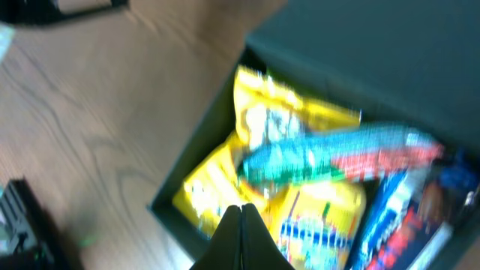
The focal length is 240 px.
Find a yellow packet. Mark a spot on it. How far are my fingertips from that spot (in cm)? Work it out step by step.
Where the fingertips would meet: pixel (237, 223), depth ~ 9.5 cm
Yellow packet: pixel (313, 227), depth ~ 16.6 cm
Ahead = object depth - fingertip depth = 16.6 - 9.5 = 7.1 cm
Right of the fingertips ~ 5.2 cm
Down from the fingertips ~ 2.9 cm
Straight-line distance = sqrt(ahead**2 + right**2 + down**2) = sqrt(7.1**2 + 5.2**2 + 2.9**2) = 9.3 cm
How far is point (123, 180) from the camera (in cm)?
36.6
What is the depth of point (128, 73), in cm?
40.0
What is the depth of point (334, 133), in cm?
17.5
